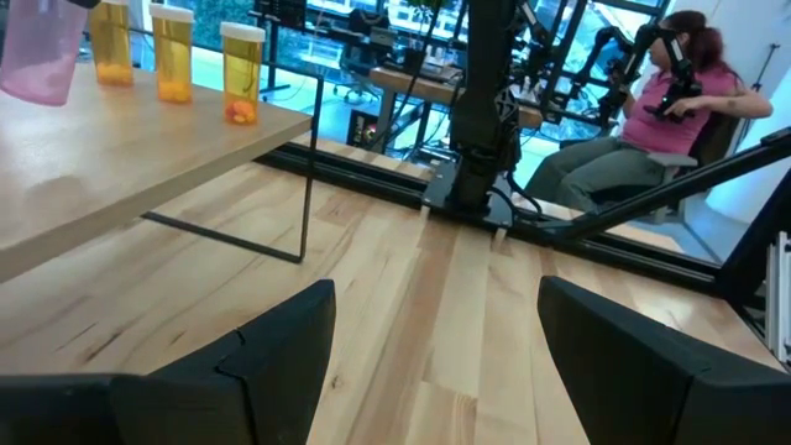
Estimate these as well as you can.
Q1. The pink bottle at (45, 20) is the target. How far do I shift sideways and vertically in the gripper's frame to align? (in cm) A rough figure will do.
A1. 16cm left, 8cm up.

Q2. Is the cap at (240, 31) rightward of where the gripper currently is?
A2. No.

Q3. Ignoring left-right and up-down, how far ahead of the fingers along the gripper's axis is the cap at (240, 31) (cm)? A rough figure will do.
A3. 18cm.

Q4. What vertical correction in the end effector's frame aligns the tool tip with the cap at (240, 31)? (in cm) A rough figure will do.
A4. 8cm up.

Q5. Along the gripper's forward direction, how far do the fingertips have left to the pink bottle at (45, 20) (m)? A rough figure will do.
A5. 0.09m.

